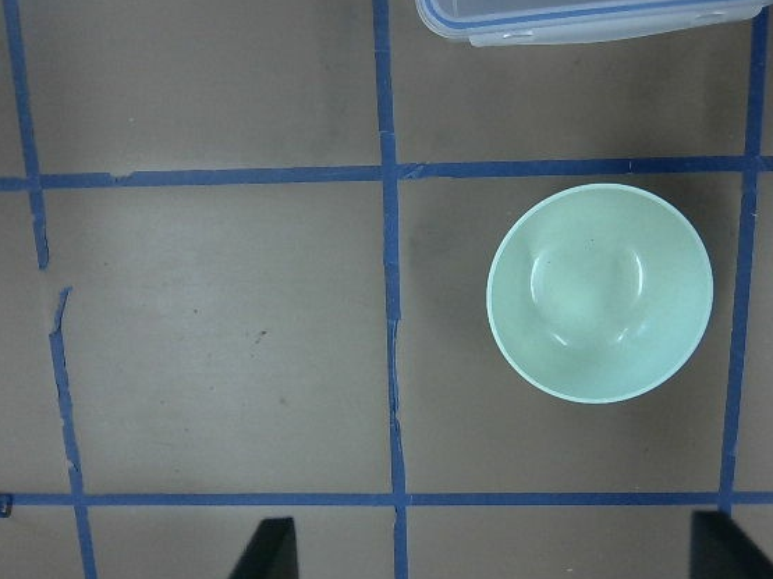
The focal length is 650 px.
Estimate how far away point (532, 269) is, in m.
0.439
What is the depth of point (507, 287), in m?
0.420
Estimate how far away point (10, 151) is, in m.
0.441
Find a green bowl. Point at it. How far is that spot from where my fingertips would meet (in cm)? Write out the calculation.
Where the fingertips would meet: pixel (489, 528), depth ≈ 16.0 cm
Green bowl: pixel (600, 291), depth ≈ 44.1 cm
Ahead = object depth - fingertip depth = 44.1 - 16.0 = 28.1 cm
Right of the fingertips ≈ 9.7 cm
Down from the fingertips ≈ -6.0 cm
Straight-line distance = √(ahead² + right² + down²) = √(28.1² + 9.7² + (-6.0)²) = 30.3 cm
